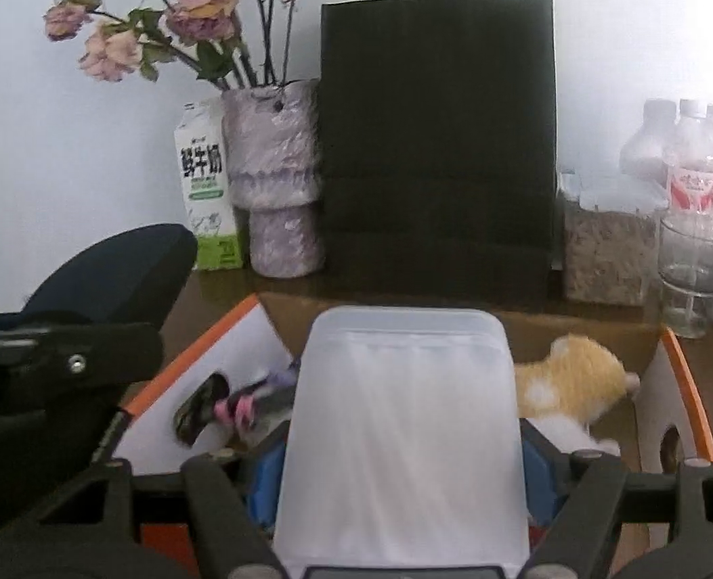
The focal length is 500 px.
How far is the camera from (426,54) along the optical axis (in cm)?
47.0

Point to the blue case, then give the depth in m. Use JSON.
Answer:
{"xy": [114, 263], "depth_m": 0.176}

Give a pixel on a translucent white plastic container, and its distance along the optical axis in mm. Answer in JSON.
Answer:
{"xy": [405, 398], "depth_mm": 123}

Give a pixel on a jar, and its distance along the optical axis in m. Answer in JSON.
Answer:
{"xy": [608, 256], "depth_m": 0.476}

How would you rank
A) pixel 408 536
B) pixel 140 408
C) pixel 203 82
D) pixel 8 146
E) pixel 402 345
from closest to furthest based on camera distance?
pixel 408 536
pixel 402 345
pixel 140 408
pixel 203 82
pixel 8 146

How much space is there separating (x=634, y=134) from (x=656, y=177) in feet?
0.20

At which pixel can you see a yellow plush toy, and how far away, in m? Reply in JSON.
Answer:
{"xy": [574, 378], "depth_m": 0.290}

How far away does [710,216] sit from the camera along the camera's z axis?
1.480 ft

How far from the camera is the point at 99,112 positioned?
2.620 feet

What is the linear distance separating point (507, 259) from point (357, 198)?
178mm

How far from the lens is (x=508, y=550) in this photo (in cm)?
9.5

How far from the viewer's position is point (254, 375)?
39.5cm

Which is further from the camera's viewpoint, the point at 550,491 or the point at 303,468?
the point at 303,468

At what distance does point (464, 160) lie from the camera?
1.617ft

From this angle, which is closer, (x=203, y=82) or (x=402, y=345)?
(x=402, y=345)

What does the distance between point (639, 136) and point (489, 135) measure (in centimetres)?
20.4

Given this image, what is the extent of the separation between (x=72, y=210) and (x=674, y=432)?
1074mm

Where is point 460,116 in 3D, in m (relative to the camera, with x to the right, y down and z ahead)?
(0.102, -0.175, 0.477)

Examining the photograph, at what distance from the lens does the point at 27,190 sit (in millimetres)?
973

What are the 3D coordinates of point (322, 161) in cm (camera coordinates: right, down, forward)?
(-4.0, -14.4, 55.9)

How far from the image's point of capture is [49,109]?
848 millimetres

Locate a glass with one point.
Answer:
(686,276)
